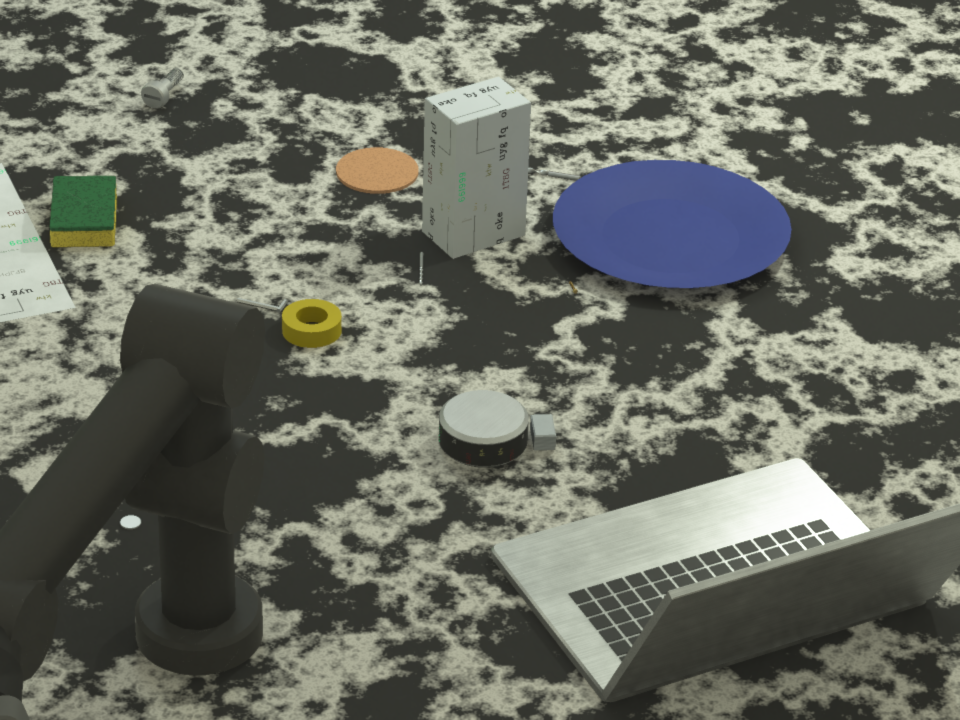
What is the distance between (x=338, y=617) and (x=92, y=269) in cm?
61.1

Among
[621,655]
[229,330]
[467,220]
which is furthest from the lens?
[467,220]

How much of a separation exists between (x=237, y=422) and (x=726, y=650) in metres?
0.573

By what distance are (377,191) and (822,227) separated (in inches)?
18.82

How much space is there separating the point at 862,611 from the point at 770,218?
662mm

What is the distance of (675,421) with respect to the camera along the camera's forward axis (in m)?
2.876

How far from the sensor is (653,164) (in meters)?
3.228

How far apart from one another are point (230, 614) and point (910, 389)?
762mm

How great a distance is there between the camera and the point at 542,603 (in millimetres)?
2627

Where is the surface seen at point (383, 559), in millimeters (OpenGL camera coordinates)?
(-87, -180, -2690)

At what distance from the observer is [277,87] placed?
11.092 ft

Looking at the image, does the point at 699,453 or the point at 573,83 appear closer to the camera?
the point at 699,453

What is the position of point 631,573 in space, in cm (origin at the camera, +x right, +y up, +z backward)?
(13.6, -19.1, -266.5)

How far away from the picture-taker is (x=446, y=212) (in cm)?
308.0

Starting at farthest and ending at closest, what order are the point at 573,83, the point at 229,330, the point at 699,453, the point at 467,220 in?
the point at 573,83
the point at 467,220
the point at 699,453
the point at 229,330

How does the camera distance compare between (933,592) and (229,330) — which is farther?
(933,592)

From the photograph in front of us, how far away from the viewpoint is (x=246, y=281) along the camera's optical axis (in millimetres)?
3054

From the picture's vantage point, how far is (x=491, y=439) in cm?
278.7

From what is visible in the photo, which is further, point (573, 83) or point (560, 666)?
point (573, 83)

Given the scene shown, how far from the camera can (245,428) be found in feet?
9.339

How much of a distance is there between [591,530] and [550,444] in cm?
14.0

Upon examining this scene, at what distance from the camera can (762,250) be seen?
10.186 ft

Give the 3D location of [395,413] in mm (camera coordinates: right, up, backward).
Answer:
(-82, -52, -2873)
